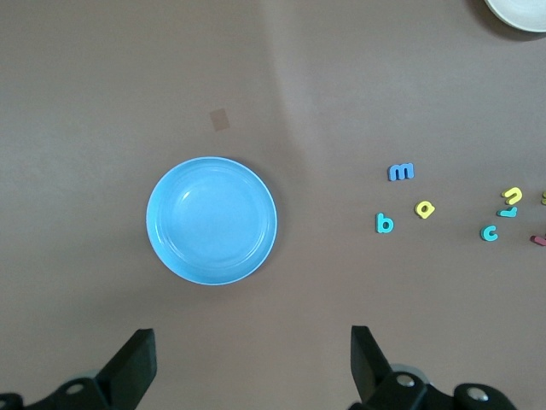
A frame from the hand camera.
Teleop check — nudging the hand 20 inches forward, would it still be short of the blue plate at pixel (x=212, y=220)?
=> no
Is the gripper to the left of the blue plate in the image?
=> no
Does the hand have to go higher or lower in its camera image to point at the blue plate?
=> up
